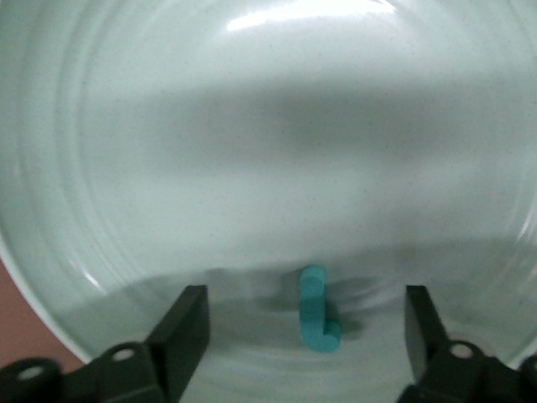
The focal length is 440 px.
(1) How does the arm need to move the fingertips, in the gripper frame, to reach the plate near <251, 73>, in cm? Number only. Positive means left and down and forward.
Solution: [1.7, -8.5, -1.1]
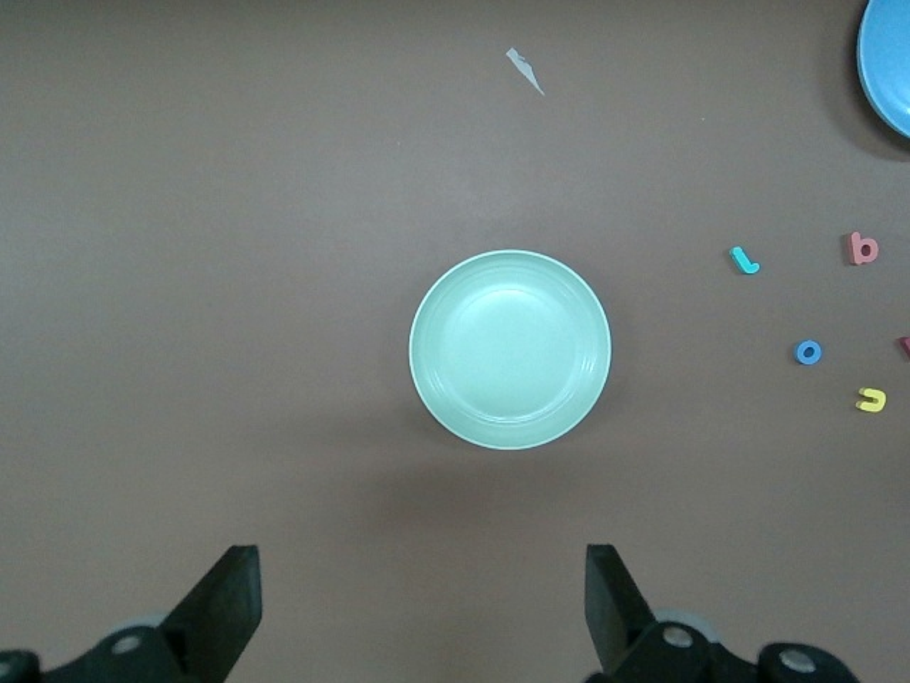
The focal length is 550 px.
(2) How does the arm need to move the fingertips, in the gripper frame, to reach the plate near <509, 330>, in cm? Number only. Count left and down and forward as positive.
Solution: [-6.0, -4.4, 40.0]
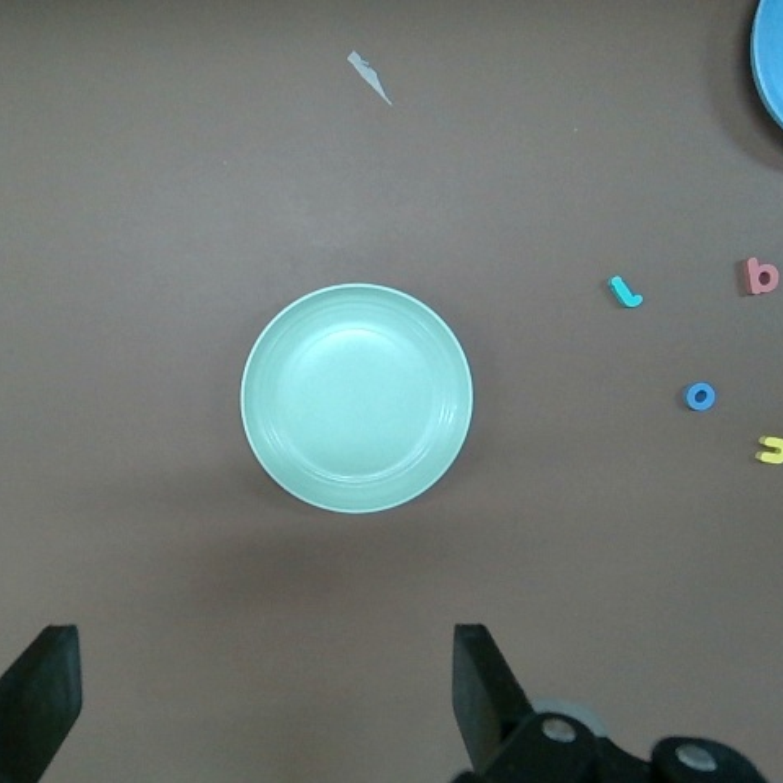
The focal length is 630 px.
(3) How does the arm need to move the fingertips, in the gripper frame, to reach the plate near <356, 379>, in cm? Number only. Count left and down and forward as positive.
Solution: [-5.2, -4.4, 40.0]
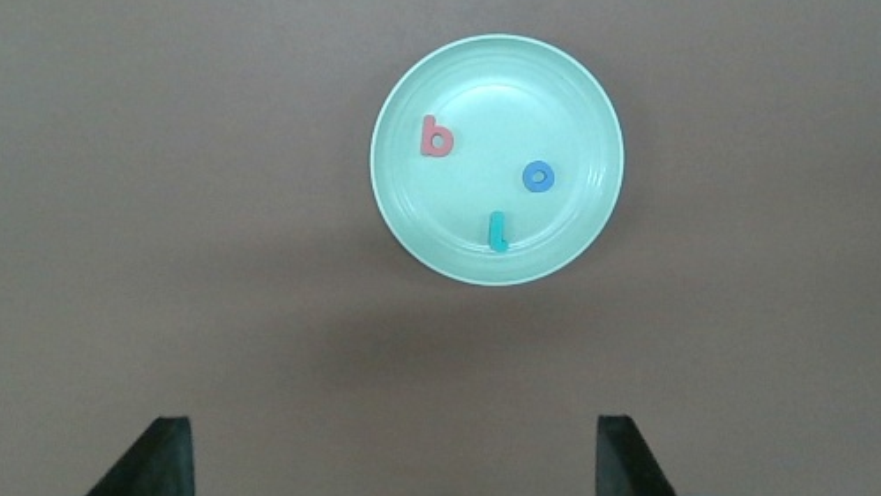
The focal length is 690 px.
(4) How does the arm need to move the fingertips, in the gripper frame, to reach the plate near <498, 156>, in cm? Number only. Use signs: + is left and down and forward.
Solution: [-5.7, -4.0, 39.4]
